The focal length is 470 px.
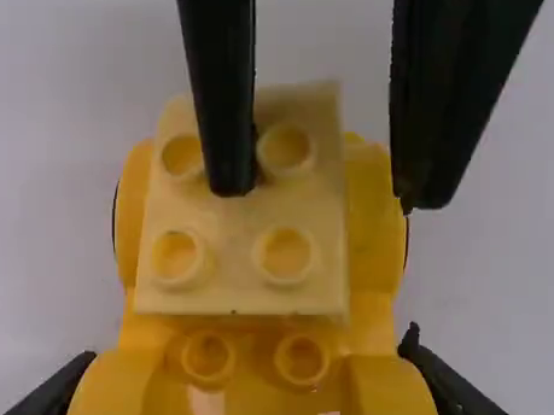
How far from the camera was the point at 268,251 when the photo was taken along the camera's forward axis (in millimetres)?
74

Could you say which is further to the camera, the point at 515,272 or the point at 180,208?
the point at 515,272

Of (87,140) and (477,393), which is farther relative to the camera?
(87,140)

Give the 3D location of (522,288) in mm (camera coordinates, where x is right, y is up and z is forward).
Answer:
(59, -20, 117)

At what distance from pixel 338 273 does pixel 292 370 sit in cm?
2.0

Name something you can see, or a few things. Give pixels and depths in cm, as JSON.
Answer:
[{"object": "taxi", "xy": [257, 345], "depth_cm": 8.1}, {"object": "pale block", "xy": [318, 212], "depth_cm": 7.5}]

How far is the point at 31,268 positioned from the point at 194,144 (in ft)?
0.205

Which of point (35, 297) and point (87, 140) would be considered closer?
point (35, 297)

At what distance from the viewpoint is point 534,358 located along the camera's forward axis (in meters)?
0.109

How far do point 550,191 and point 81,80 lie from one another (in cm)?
14.4

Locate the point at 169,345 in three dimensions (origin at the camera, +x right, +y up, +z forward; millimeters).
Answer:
(-19, -24, 82)

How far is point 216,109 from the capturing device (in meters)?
0.062

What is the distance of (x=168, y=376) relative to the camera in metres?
0.079

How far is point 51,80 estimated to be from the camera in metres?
0.147

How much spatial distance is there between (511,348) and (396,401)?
5.1 cm

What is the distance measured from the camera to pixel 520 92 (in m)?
0.154

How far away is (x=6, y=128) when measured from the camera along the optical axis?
0.136 metres

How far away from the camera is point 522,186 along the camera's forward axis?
5.27 inches
